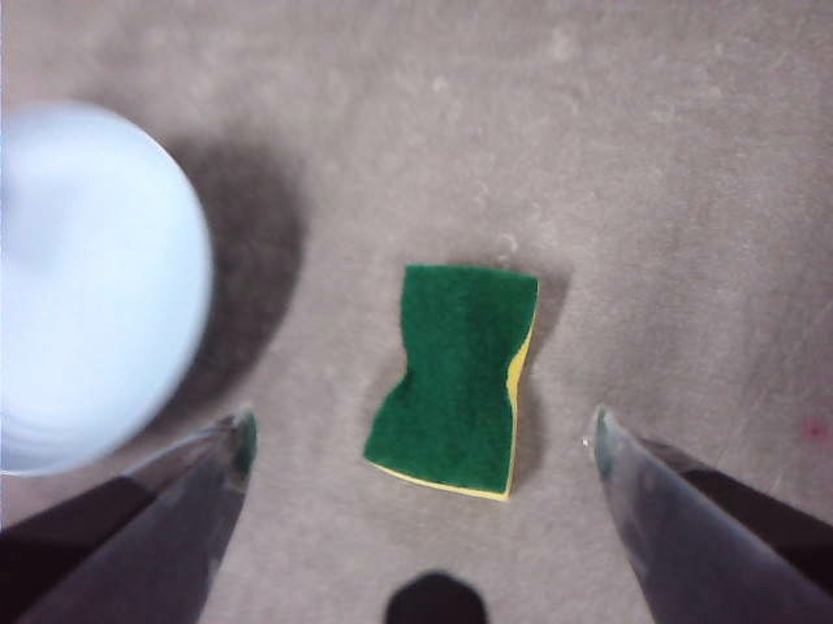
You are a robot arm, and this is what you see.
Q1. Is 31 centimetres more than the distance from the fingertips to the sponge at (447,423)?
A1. Yes.

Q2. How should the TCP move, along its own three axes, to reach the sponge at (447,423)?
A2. 0.9 centimetres to the right, 6.7 centimetres down, 10.6 centimetres forward.

